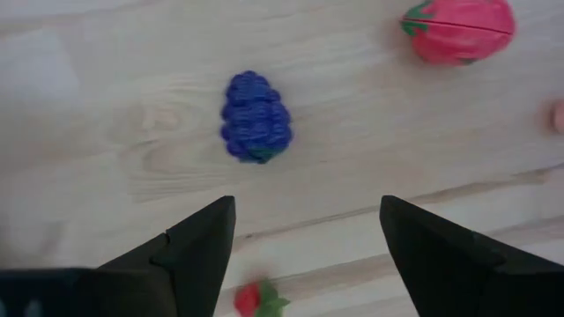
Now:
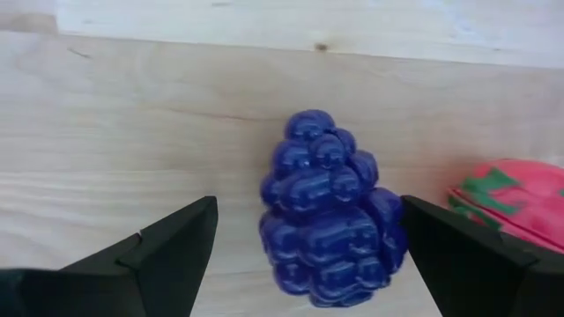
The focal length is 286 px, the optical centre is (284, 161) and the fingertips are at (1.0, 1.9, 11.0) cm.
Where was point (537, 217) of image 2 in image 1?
[447, 12]
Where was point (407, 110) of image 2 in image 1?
out of view
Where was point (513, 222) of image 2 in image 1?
[434, 20]
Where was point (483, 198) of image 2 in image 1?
[416, 15]
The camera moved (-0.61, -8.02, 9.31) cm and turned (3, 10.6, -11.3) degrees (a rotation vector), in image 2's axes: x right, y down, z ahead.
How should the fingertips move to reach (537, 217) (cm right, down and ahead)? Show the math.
Same point in image 1: (447, 12)
Lens distortion: small
With the camera's turn undone = (447, 12) rotated by (-3, -10.6, 11.3) degrees = (402, 68)
Disparity in y = 68 − 217 = -149 px
Pixels from centre = 68 − 161 = -93 px
Depth = (focal length × move down − pixels from centre × move ahead) / disparity = (286 × (-8.02) − (-93) × 9.31) / (-149) = (-2293.72 − (-865.83)) / (-149) = -1427.89 / (-149) = 9.6 cm
Right of the camera = (x − centre x) × depth / focal length = (537 − 284) × 9.6 / 286 = 8.5 cm
Down from the camera = (y − centre y) × depth / focal length = (217 − 161) × 9.6 / 286 = 1.9 cm
Offset = (right, down, depth) − fingertips = (8.5, 1.9, 9.6) − (1.0, 1.9, 11.0) = (7.5, 0.0, -1.4) cm
Would the fingertips close on that exact spot? no
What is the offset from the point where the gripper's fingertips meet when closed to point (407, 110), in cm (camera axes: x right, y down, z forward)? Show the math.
Same point in image 1: out of view, so can't triangulate
Depth by eye ≈ 12.4 cm
Right of the camera = (x − centre x) × depth / focal length = (407 − 284) × 12.4 / 286 = 5.3 cm
Down from the camera = (y − centre y) × depth / focal length = (110 − 161) × 12.4 / 286 = -2.2 cm
Offset = (right, down, depth) − fingertips = (5.3, -2.2, 12.4) − (1.0, 1.9, 11.0) = (4.3, -4.1, 1.4) cm
Would the fingertips close on that exact spot? no
